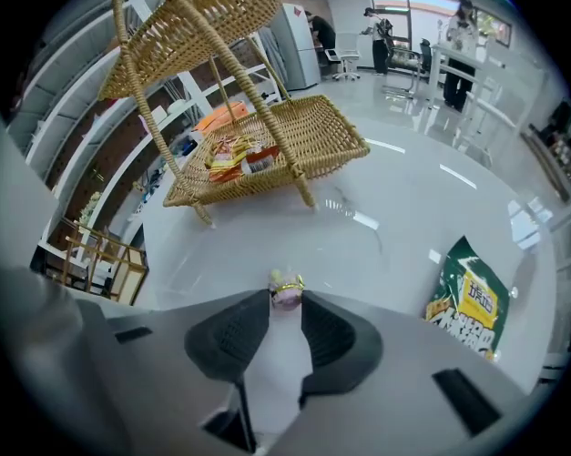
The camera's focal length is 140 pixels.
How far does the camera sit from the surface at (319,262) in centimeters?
approximately 12.9 centimetres
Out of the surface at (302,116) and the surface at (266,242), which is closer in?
the surface at (266,242)
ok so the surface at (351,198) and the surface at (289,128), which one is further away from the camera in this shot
the surface at (289,128)
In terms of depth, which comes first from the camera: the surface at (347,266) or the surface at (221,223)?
the surface at (347,266)
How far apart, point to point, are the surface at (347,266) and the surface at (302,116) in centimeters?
approximately 26.8 centimetres
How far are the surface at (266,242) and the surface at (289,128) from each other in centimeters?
approximately 20.4 centimetres
